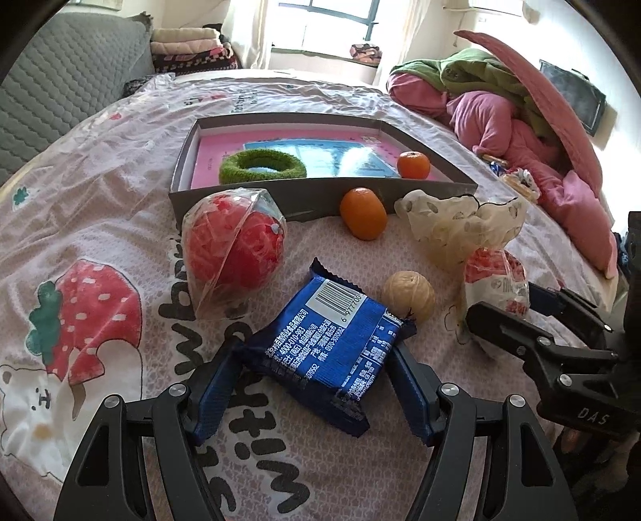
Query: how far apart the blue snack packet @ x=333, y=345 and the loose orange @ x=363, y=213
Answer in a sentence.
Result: The Euclidean distance from the blue snack packet @ x=333, y=345 to the loose orange @ x=363, y=213 measures 9.9 centimetres.
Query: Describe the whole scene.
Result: A bed with a strawberry-patterned sheet holds a blue packet, a walnut, small orange fruits, plastic-wrapped red and white items and a shallow grey box with a green ring in it. Black gripper jaws reach in from the bottom and right edges. Behind are a bunched pink and green blanket, folded fabric and a bright window.
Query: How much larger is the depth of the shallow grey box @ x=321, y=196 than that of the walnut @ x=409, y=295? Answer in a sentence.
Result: The extra depth of the shallow grey box @ x=321, y=196 over the walnut @ x=409, y=295 is 4.9 centimetres.
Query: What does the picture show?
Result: Black grippers over a bed scattered with a blue packet, fruit, a walnut, wrapped items and a shallow box.
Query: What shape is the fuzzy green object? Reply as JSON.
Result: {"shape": "ring"}
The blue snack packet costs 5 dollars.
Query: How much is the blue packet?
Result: 5 dollars
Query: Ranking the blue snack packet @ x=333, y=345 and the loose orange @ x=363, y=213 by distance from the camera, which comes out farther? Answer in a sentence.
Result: Out of the blue snack packet @ x=333, y=345 and the loose orange @ x=363, y=213, the one further from the camera is the loose orange.
